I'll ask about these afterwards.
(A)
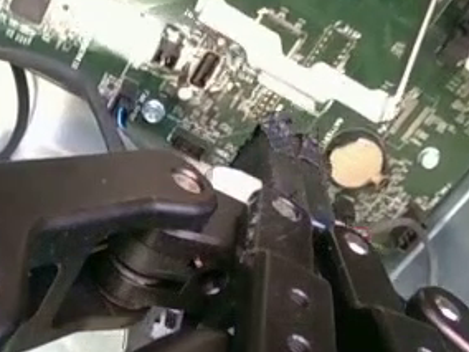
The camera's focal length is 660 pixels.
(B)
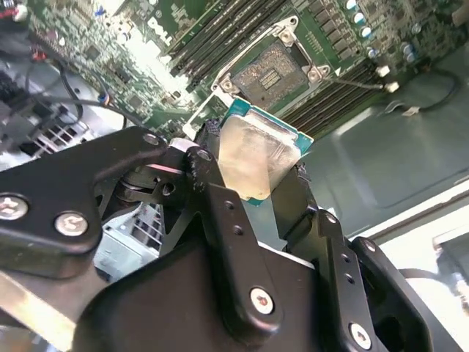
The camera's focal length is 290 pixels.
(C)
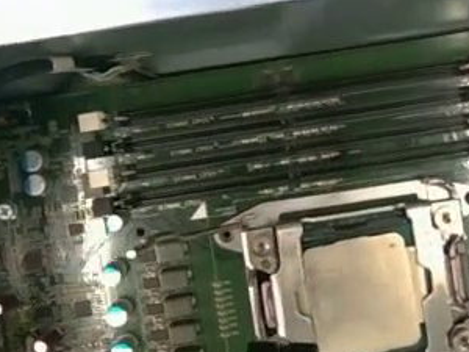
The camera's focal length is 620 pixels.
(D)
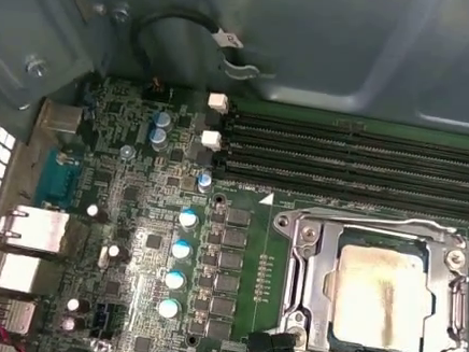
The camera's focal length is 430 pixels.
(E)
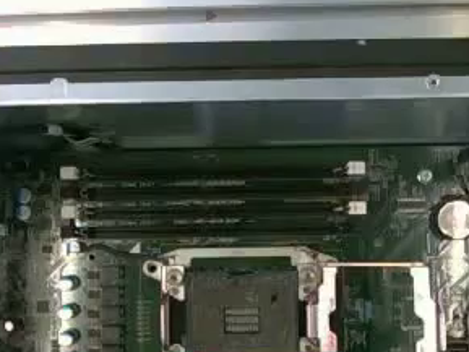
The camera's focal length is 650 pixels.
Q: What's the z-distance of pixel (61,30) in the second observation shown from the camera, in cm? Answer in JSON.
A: {"result_cm": 26.6}
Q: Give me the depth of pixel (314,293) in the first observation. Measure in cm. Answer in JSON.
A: {"result_cm": 9.4}
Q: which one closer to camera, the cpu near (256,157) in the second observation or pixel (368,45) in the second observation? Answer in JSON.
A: {"result": "cpu near (256,157) in the second observation"}
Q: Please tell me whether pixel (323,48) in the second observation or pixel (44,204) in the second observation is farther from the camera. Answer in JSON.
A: {"result": "pixel (323,48) in the second observation"}
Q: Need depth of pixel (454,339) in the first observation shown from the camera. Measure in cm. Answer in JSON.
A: {"result_cm": 10.9}
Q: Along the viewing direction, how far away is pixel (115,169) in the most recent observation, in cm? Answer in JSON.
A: {"result_cm": 34.4}
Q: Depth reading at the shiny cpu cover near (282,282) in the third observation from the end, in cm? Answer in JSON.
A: {"result_cm": 23.0}
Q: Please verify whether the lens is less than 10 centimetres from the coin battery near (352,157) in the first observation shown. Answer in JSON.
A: {"result": false}
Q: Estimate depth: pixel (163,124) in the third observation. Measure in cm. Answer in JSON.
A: {"result_cm": 23.3}
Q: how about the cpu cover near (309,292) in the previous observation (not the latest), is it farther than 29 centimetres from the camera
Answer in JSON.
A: {"result": false}
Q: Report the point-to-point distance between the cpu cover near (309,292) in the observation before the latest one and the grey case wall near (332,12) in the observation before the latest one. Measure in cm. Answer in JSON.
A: {"result_cm": 11.7}
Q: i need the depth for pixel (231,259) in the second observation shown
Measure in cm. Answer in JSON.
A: {"result_cm": 6.7}
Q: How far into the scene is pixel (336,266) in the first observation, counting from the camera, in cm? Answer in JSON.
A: {"result_cm": 12.0}
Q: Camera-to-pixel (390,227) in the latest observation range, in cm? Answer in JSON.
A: {"result_cm": 34.3}
